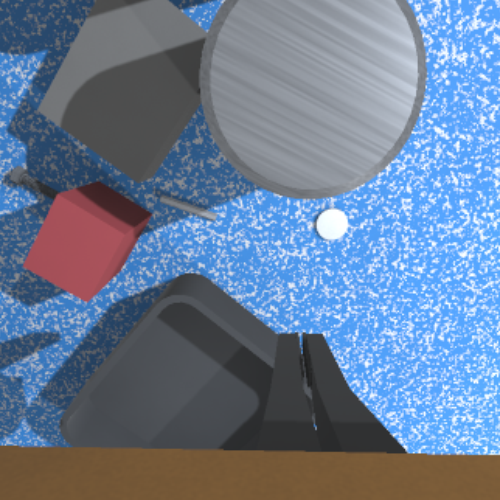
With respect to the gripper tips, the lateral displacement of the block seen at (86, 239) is 4 inches to the left.
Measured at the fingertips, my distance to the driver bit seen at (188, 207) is 6 inches.
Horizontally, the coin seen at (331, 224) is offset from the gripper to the right.
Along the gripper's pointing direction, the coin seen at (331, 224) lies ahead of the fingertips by 5 inches.
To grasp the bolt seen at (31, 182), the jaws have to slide left.
